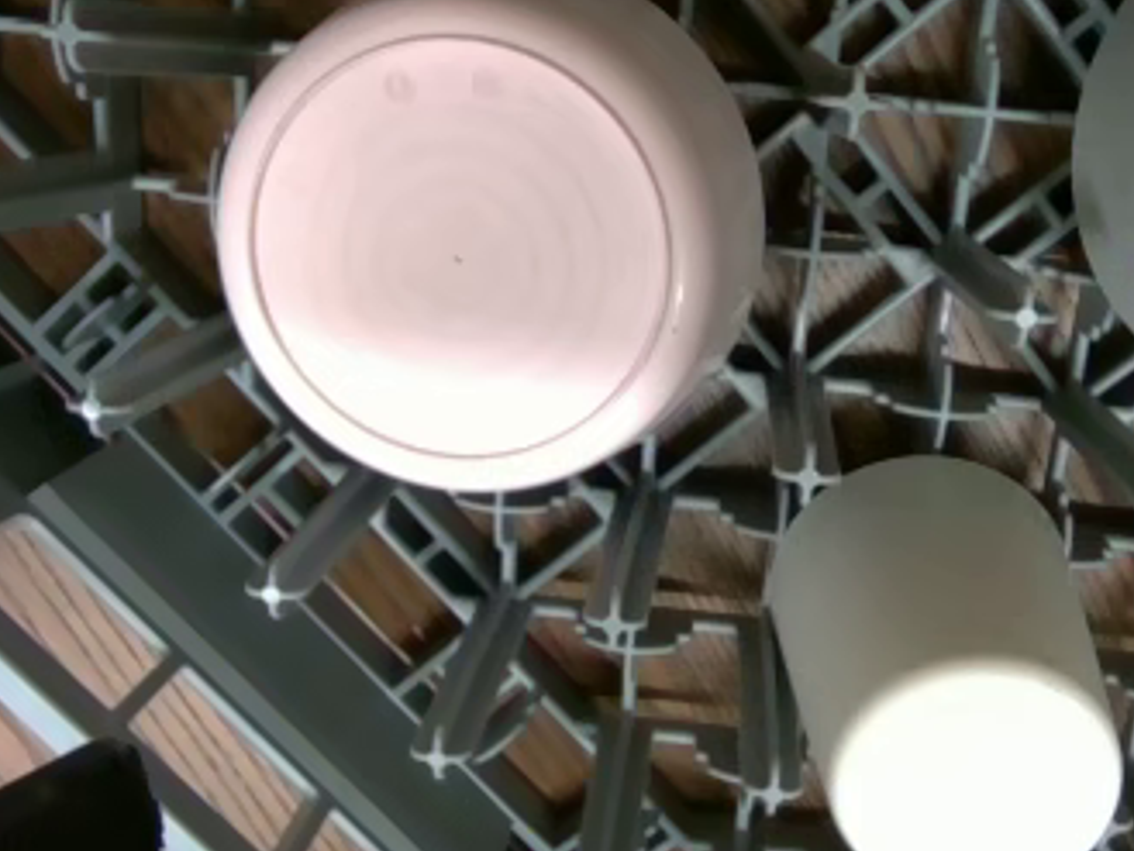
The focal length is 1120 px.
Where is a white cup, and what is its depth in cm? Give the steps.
Pixel: (935, 635)
Edges: (803, 723), (1087, 636)
Size in pixels = √((1087 - 803)² + (723 - 636)²) = 297 px
Actual size ≈ 6.1 cm
Distance from the camera = focal length · actual size / size in pixels = 1120 · 6.1 / 297 = 23.0 cm
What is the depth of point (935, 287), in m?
0.30
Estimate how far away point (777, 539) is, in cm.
30.9
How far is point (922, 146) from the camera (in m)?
0.29
